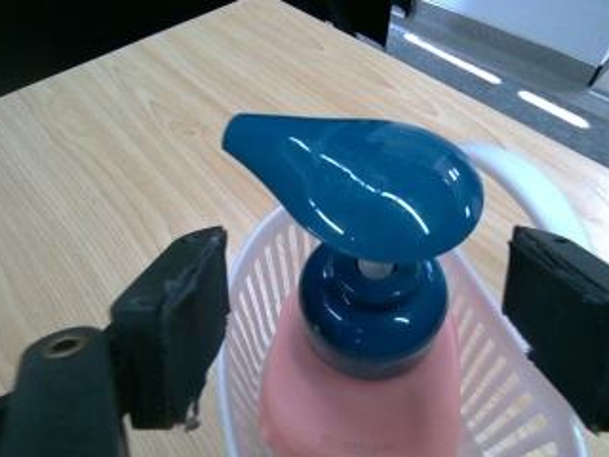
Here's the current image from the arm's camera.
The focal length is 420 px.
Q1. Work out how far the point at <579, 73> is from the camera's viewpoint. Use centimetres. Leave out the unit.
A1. 131.4

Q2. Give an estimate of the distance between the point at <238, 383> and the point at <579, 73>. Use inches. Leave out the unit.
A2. 63.4

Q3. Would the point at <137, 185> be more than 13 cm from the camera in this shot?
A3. yes

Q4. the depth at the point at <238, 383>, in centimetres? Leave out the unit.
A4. 13.4

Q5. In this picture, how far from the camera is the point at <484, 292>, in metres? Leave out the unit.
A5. 0.137

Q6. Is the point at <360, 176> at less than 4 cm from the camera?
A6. no

